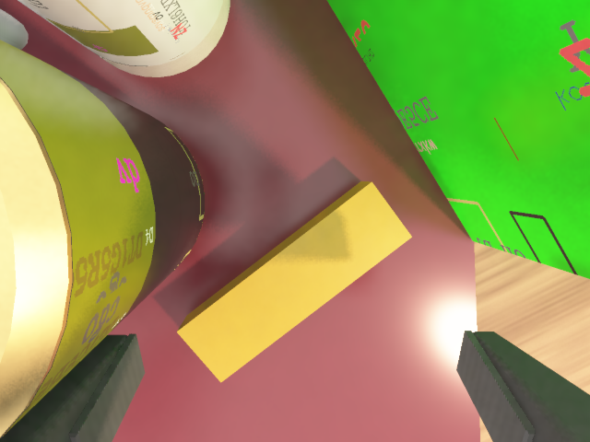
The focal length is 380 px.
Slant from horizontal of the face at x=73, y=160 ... 90°
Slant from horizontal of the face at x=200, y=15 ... 90°
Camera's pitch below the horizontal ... 82°
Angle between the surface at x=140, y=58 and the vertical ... 0°
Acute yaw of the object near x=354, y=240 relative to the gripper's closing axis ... 37°
